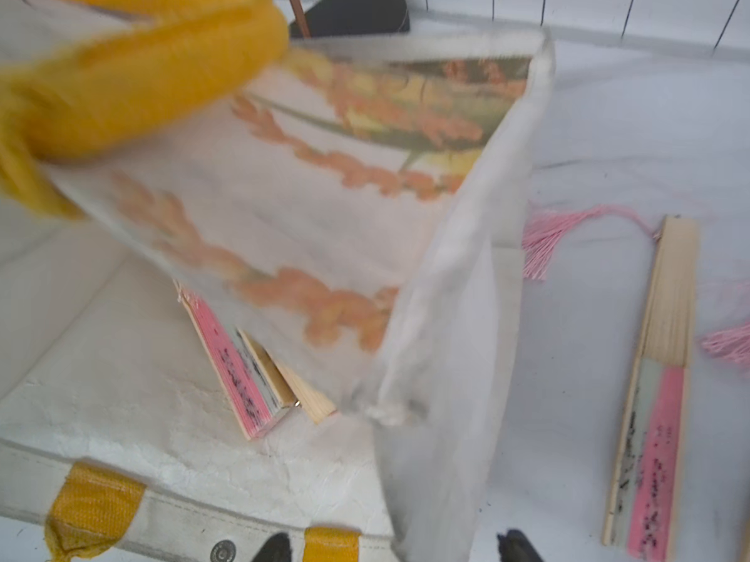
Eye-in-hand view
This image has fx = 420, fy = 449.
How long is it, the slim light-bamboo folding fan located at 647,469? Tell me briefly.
close to 21.3cm

